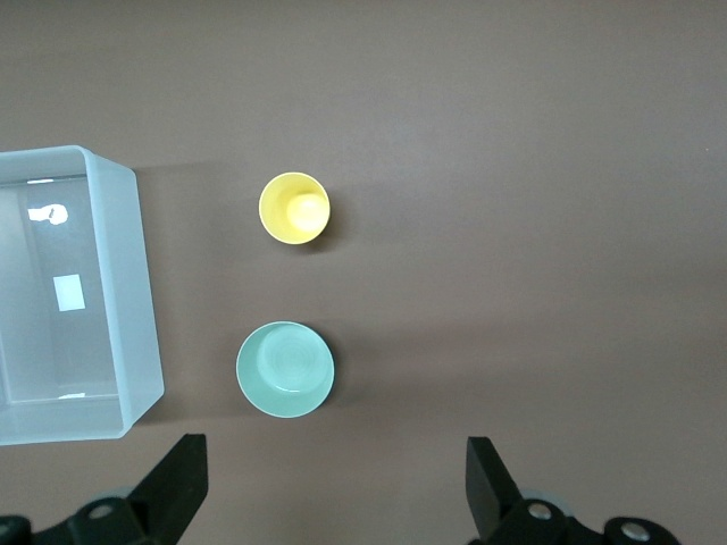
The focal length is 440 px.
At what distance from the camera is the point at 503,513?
0.362ft

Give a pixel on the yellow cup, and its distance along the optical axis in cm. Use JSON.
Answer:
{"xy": [295, 208], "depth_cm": 54.9}

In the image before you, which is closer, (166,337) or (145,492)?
(145,492)

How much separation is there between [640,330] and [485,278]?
0.674 ft

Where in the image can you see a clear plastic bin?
[131, 308]

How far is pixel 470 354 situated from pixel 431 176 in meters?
0.230

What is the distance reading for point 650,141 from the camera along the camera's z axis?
0.523 metres

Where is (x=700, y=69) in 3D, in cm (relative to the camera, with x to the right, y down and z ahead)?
(39.0, -24.3, 51.2)

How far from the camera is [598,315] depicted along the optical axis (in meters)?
0.549

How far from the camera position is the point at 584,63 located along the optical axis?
20.35 inches

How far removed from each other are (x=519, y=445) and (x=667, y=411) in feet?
0.629

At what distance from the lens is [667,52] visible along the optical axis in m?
0.512

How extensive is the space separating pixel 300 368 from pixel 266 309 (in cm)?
8.9

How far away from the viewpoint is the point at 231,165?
55.1cm

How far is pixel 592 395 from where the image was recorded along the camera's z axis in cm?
56.1

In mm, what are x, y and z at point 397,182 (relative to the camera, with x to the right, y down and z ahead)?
(37, -117, 543)

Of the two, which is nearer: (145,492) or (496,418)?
(145,492)

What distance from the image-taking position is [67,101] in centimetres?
55.1

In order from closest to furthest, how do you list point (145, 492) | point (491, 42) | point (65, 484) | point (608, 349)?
point (145, 492)
point (491, 42)
point (608, 349)
point (65, 484)

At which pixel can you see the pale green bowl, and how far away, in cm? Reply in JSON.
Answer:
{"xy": [286, 368], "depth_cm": 57.6}
